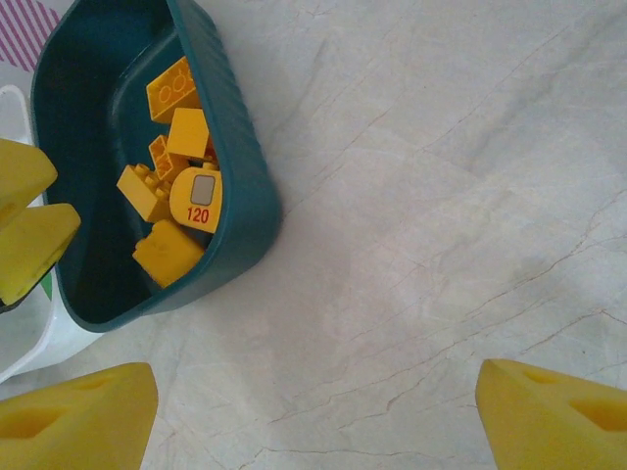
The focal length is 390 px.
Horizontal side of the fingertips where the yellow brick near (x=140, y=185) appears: left
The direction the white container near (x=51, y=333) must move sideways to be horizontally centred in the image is right.
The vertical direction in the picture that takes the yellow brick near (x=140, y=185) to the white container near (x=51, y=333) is down.
